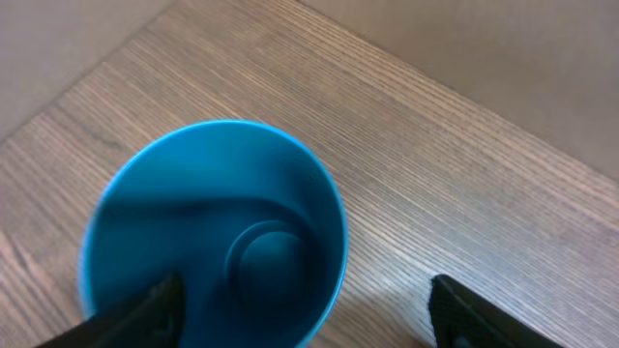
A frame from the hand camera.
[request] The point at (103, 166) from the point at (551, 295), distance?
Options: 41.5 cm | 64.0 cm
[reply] 41.5 cm
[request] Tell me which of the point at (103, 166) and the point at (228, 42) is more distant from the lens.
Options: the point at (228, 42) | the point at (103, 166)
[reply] the point at (228, 42)
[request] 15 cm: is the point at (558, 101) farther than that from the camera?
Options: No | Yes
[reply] Yes
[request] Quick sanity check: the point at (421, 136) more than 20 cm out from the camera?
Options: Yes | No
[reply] Yes
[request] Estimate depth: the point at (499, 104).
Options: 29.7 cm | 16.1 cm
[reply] 29.7 cm
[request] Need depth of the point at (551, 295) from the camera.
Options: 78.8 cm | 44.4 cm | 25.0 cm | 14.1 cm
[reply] 25.0 cm
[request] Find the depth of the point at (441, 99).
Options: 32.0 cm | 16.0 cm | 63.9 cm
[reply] 32.0 cm
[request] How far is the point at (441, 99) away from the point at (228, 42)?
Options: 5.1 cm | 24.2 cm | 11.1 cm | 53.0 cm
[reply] 24.2 cm
